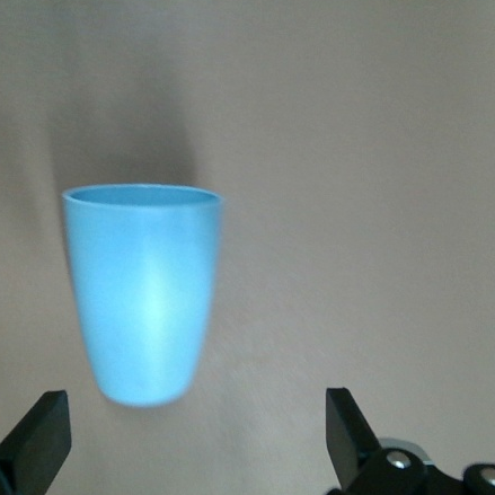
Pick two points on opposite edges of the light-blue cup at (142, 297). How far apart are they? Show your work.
True size: about 12.2 cm
Opposite edges: (142, 184), (142, 406)
Size in the image = 406 - 184 = 222 px
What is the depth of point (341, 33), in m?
0.253
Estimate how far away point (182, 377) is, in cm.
24.6
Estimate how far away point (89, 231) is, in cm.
20.0
